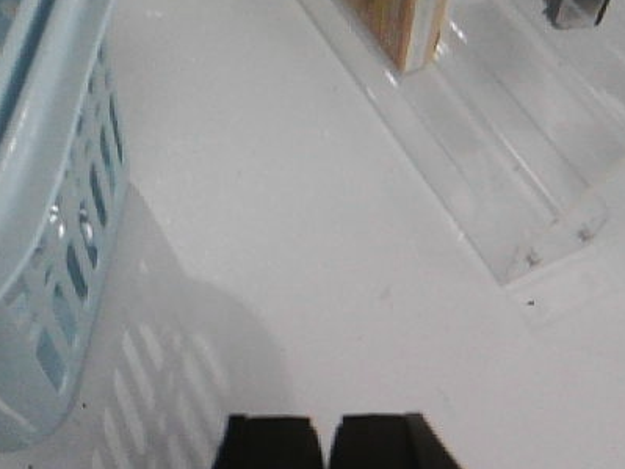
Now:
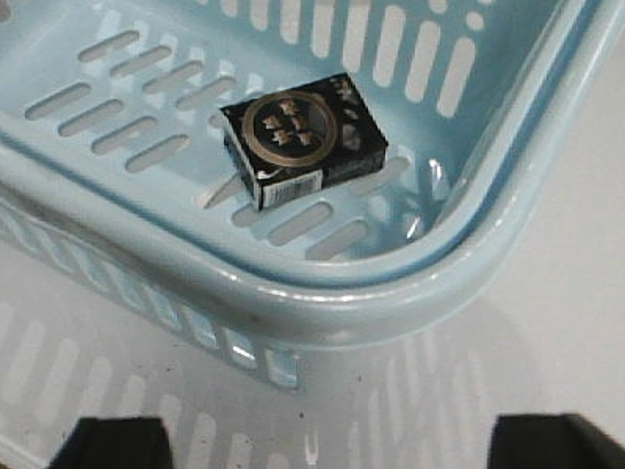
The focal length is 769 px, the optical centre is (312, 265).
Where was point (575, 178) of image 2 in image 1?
[243, 134]
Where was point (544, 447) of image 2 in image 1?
on the gripper
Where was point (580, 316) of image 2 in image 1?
[283, 259]
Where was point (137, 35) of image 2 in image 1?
out of view
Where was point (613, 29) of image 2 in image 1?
out of view
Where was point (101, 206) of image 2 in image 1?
out of view
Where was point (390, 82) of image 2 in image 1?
hidden
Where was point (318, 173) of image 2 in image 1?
out of view
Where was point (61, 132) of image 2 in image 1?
out of view
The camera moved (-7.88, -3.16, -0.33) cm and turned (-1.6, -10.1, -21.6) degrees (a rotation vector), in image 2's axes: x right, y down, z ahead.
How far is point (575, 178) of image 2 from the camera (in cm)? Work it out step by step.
Match in image 1: (243, 134)
Lens distortion: small
Without the rotation = (243, 134) rotated by (1.6, 10.1, 21.6) degrees = (434, 121)
Disparity in x = 434 − 575 = -141 px
Pixels from centre = 434 − 312 = 122 px
Depth = (focal length × move right − pixels from centre × move ahead) / disparity = (769 × (-7.88) − 122 × (-0.33)) / (-141) = (-6059.72 − (-40.26)) / (-141) = -6019.46 / (-141) = 42.7 cm
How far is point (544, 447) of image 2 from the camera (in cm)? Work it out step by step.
Match in image 1: it moves with the camera, so can't triangulate
Depth by eye ≈ 10.3 cm
